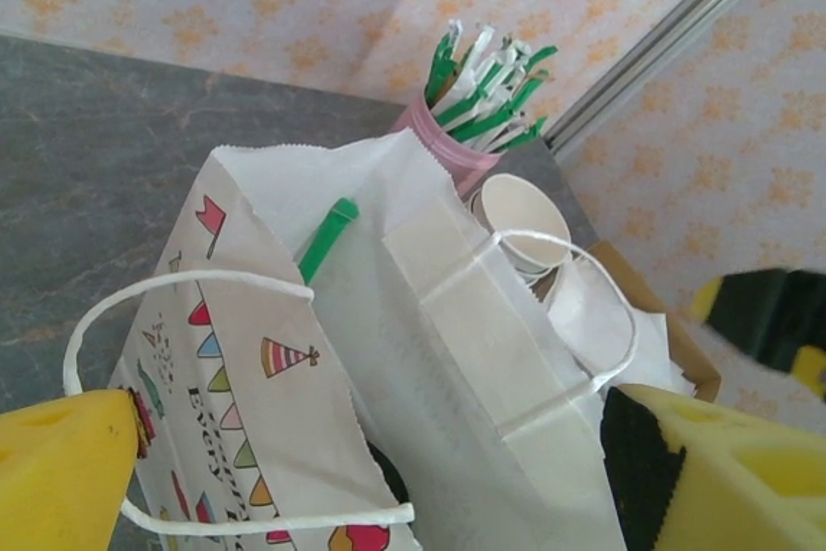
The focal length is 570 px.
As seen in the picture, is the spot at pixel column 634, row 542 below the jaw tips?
Yes.
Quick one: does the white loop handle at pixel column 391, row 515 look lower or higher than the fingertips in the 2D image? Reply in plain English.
In the 2D image, the white loop handle at pixel column 391, row 515 appears lower than the fingertips.
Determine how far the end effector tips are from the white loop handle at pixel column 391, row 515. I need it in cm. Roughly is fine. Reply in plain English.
Distance from the fingertips to the white loop handle at pixel column 391, row 515: 10 cm.
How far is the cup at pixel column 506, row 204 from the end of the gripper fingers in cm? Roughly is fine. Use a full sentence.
Measured from the fingertips, the cup at pixel column 506, row 204 is 38 cm away.
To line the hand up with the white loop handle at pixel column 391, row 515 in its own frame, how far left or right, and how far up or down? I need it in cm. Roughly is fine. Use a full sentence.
To line the gripper up with the white loop handle at pixel column 391, row 515 in its own frame, it should move 1 cm right and 9 cm down.
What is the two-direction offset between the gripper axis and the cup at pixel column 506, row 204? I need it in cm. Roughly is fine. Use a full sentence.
To center the cup at pixel column 506, row 204 on the tool axis, the gripper moves 11 cm right and 12 cm down.
